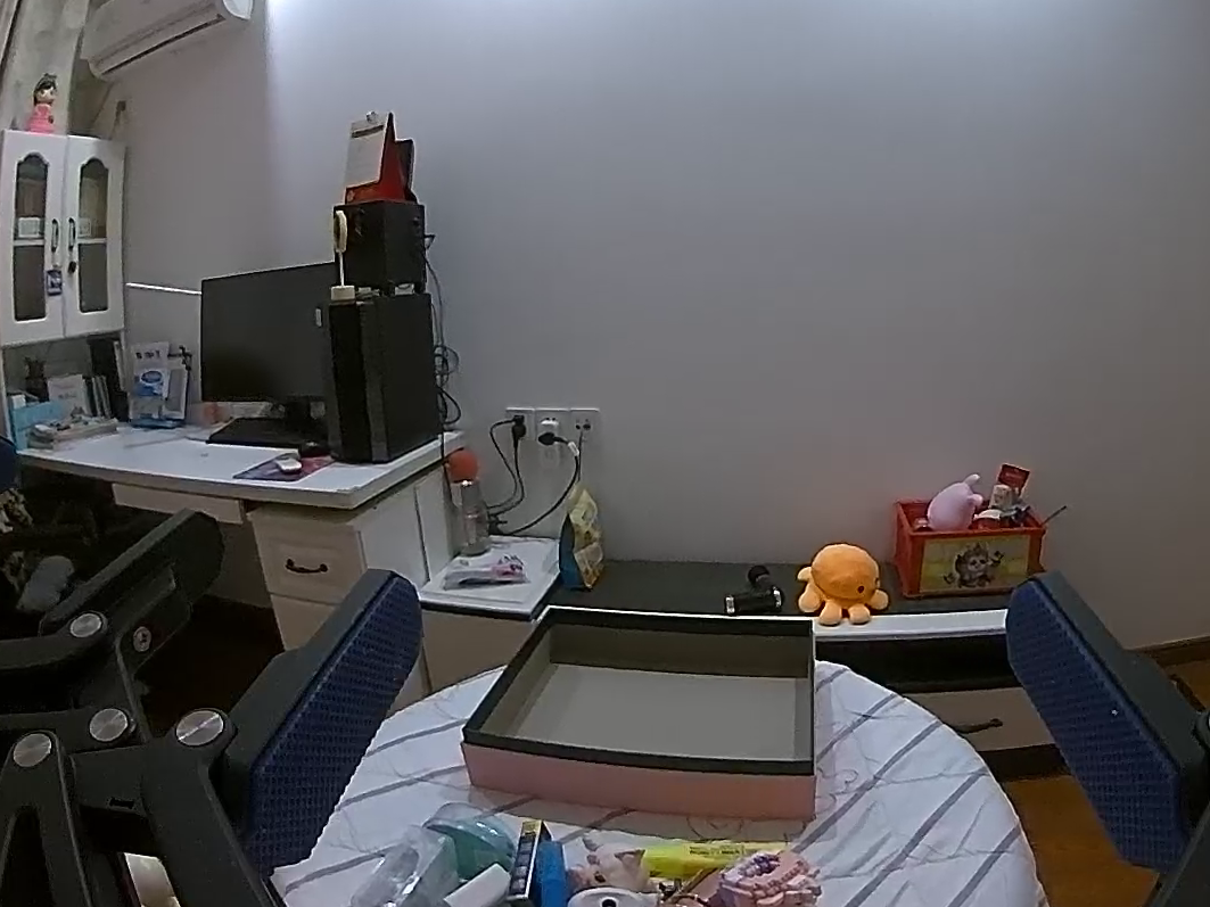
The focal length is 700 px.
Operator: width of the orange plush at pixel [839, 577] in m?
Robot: 0.16 m
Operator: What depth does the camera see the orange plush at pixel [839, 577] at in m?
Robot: 1.37 m
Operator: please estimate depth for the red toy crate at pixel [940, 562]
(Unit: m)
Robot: 1.42 m
